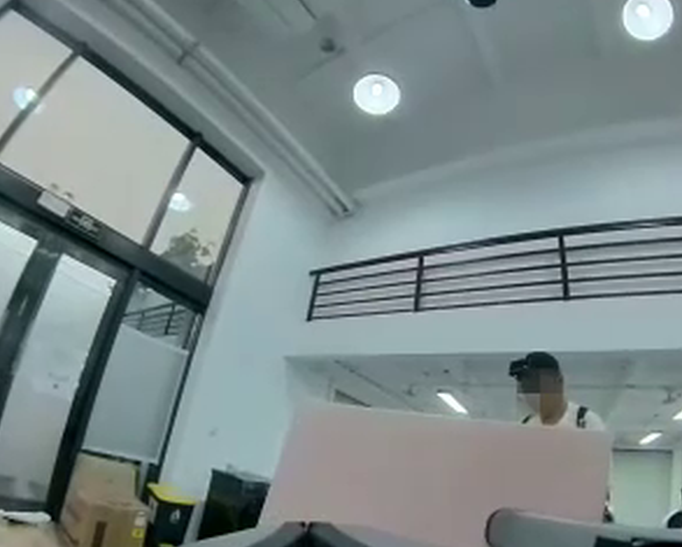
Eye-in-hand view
relative depth the spot at x=438, y=289 wrt the spot at x=611, y=352 = 3.9 ft
direct distance the spot at x=94, y=96–the spot at x=187, y=357 = 9.1 ft
the spot at x=94, y=96 camera range = 9.5 ft
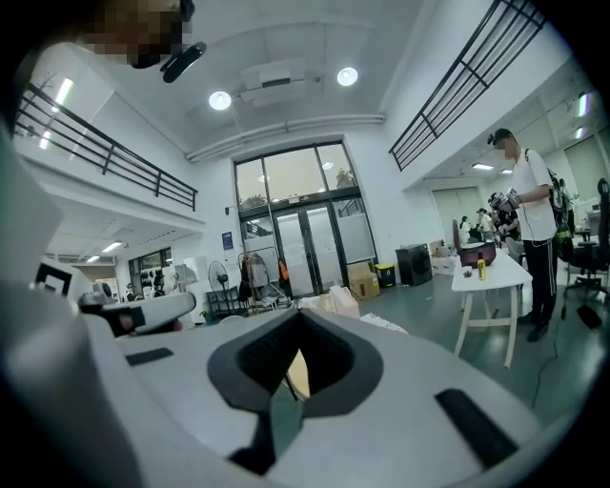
direct distance the spot at x=387, y=200–the spot at x=233, y=160 = 14.3 ft
the spot at x=387, y=200 camera range = 10.5 ft
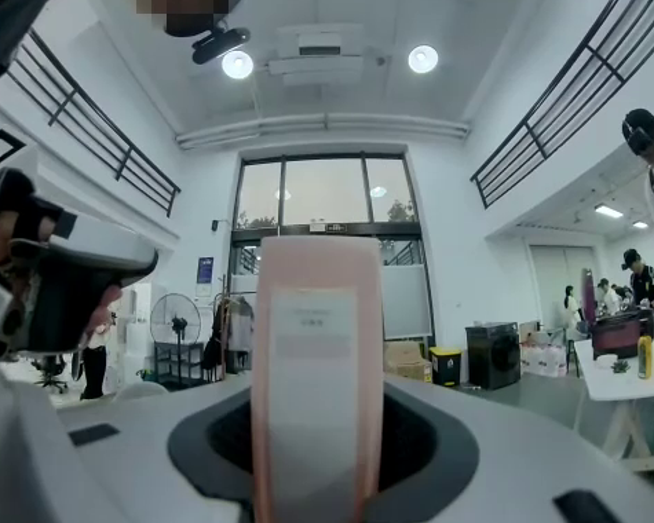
direct distance the spot at x=291, y=119–the spot at x=354, y=186 = 5.4 ft
the spot at x=205, y=249 camera range = 10.0 ft
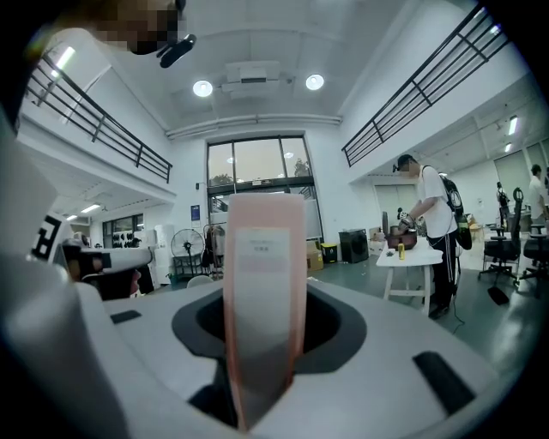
direct distance the spot at x=328, y=176–the spot at x=295, y=156 = 4.1 ft
the spot at x=339, y=183 camera range = 11.8 ft
